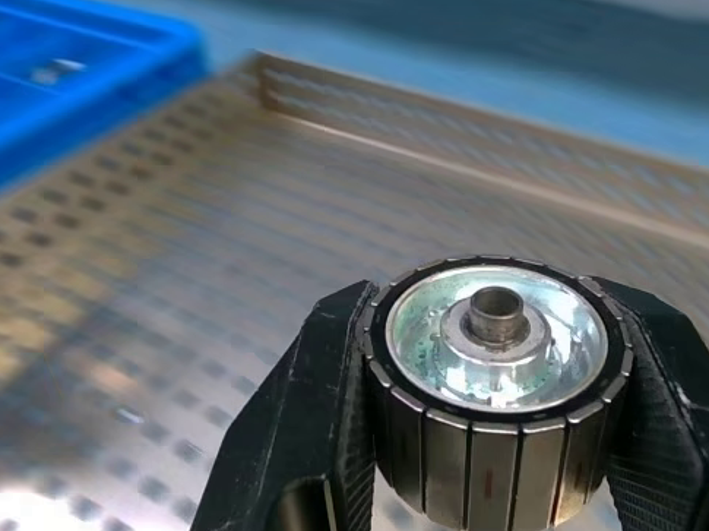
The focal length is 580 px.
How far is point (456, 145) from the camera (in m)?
0.33
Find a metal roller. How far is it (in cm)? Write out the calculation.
Pixel: (500, 356)
Opposite edges: (373, 411), (627, 378)
Size in the image = sqrt((627 - 373)^2 + (411 - 378)^2) = 256 px
True size: about 3.2 cm
Depth = focal length * true size / size in the image = 580 * 3.2 / 256 = 7.2 cm
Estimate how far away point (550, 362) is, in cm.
7.4
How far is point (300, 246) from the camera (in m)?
0.28
